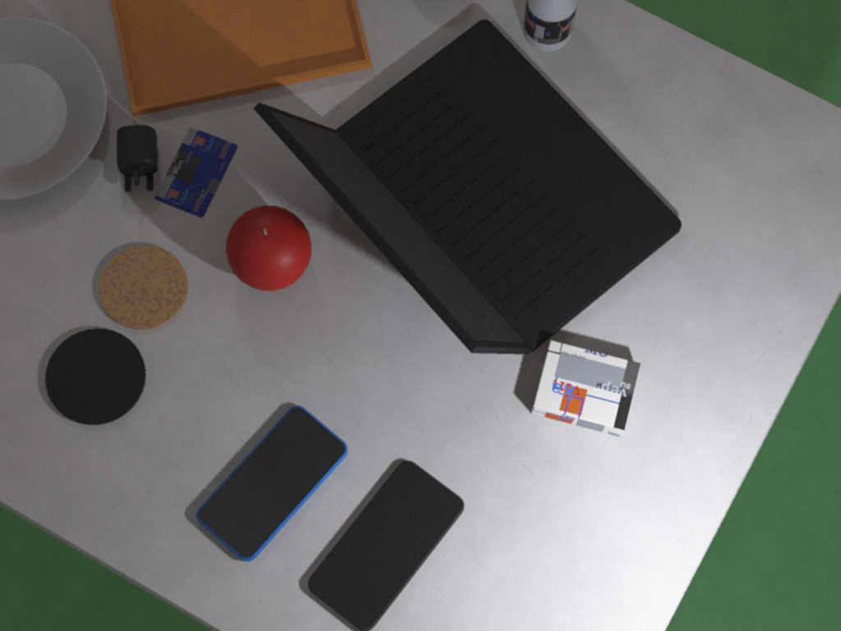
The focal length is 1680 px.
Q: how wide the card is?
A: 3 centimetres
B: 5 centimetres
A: B
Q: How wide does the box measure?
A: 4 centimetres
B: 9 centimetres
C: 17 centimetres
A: B
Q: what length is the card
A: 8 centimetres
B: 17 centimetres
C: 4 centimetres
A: A
